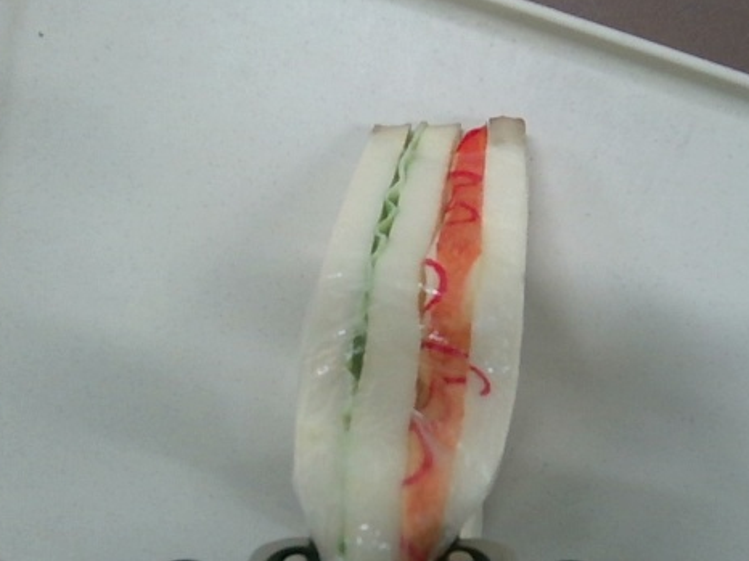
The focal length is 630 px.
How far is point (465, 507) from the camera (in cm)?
12.5
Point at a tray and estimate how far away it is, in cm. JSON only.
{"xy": [135, 270], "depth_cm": 21.4}
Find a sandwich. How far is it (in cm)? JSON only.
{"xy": [407, 352], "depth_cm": 13.8}
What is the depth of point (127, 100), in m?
0.20
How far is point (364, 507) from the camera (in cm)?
12.1
